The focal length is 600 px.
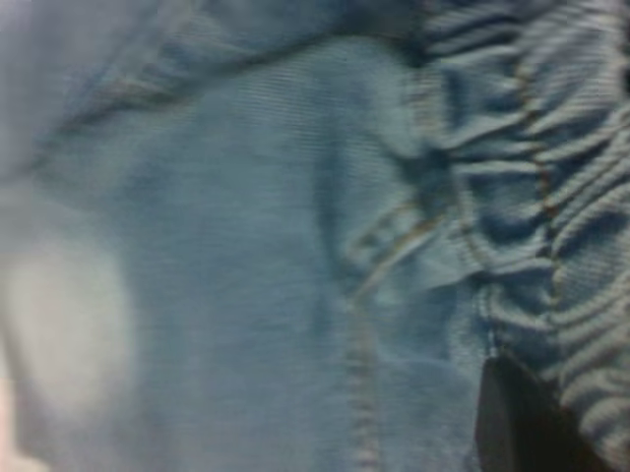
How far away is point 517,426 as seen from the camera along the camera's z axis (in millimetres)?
98

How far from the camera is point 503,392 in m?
0.11
